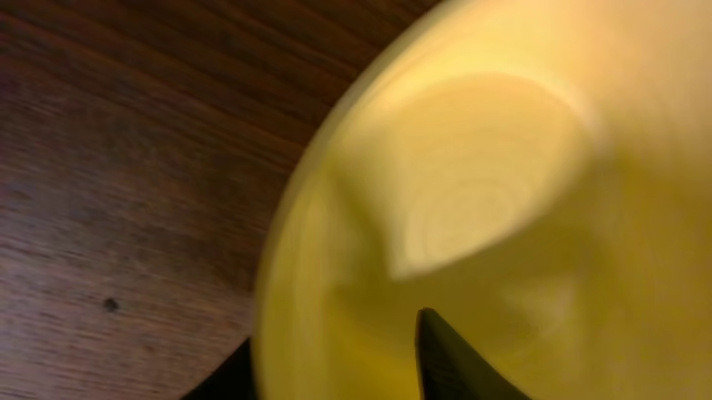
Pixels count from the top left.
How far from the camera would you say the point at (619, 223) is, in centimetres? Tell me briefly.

11.2 centimeters, roughly.

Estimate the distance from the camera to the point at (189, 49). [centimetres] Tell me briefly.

Around 8.5 centimeters.

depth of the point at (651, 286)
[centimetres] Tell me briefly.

Depth: 11.7 centimeters.

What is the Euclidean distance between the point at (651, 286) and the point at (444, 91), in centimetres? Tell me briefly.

Just about 9.6 centimeters.

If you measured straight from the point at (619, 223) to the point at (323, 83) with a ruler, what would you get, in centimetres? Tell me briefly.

Roughly 10.0 centimeters in a straight line.

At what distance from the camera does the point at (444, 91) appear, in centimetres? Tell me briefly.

Somewhere near 9.1 centimeters.

